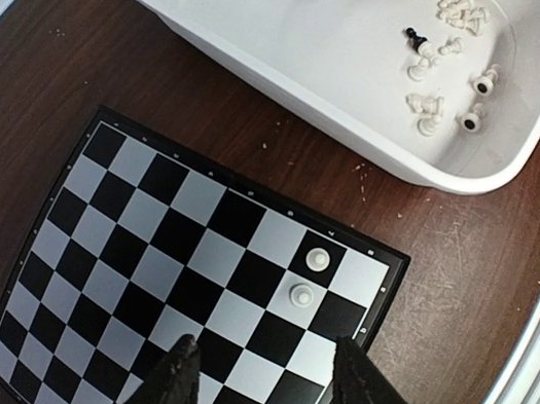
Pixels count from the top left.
right shift needed to reach the chequered black-and-white board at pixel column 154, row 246? Write 1 for yes and 0 for no.
=> 0
Along the hand's own axes, what displacement gets it to the white tray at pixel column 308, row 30?
=> 3.7 cm right, 8.4 cm up, 26.3 cm forward
How much does the wrist need to advance for the fingertips to be even with the chequered black-and-white board?
=> 13.3 cm
